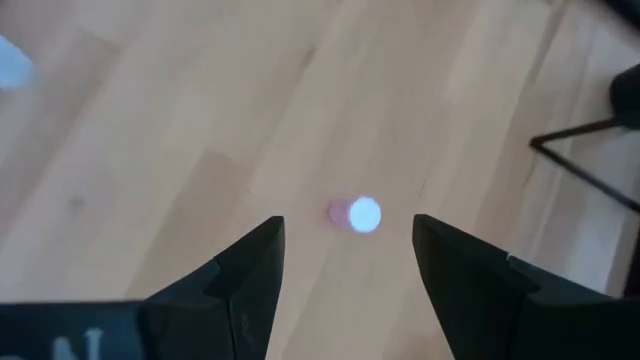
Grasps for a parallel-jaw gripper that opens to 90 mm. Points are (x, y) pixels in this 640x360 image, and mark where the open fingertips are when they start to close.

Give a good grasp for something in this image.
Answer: [[348, 241], [353, 186]]

